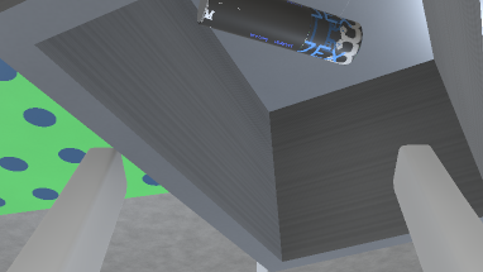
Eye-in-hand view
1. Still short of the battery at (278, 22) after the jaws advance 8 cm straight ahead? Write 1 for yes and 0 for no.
0
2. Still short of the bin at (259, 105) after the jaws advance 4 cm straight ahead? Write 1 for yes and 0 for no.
1
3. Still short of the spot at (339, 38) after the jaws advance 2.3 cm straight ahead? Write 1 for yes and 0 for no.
1
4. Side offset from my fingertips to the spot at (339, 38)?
Right by 2.5 cm.
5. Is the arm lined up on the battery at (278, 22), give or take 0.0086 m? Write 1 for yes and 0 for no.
0
